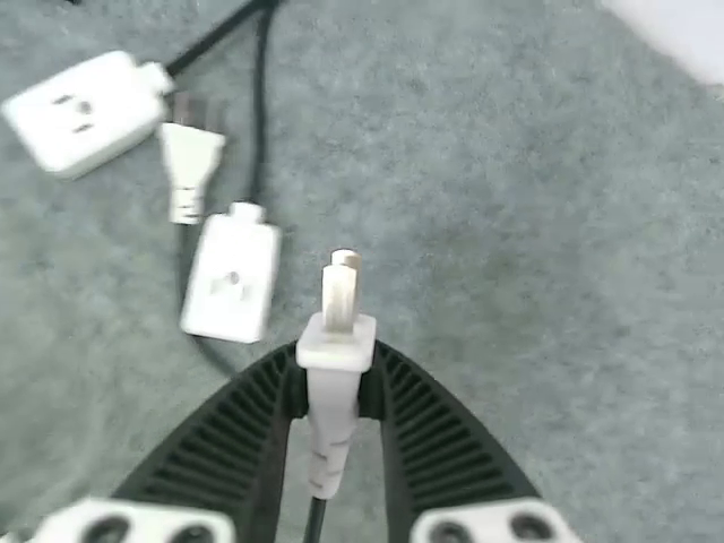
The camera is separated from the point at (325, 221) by 23.9 centimeters.
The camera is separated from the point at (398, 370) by 11.6 centimeters.
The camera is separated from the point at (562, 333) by 27.1 centimeters.
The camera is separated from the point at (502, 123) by 26.2 centimeters.
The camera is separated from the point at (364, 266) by 24.4 centimeters.
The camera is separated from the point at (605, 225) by 27.7 centimeters.
